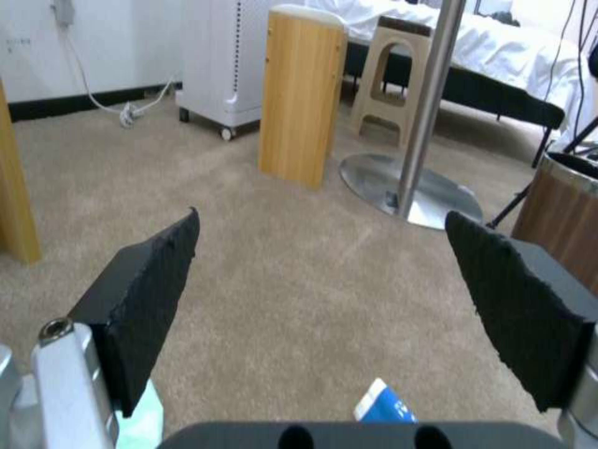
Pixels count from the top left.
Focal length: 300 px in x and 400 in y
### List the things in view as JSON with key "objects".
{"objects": ["black gripper fingers", "blue and white item", "pale mint-green item", "beige plastic stool", "metal pole with round base", "light wooden panels", "white appliance on wheels", "white cable", "bed with white sheets", "brown wood-grain container"]}

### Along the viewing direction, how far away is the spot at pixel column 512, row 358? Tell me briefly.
About 9.1 cm from the camera.

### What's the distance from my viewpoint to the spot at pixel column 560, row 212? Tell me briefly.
Looks like 73.4 cm.

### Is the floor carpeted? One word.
Yes

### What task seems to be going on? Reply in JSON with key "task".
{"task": "possibly picking up a blue and white item from the floor with a gripper"}

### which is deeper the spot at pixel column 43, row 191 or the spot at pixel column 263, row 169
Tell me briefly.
The spot at pixel column 263, row 169, by depth.

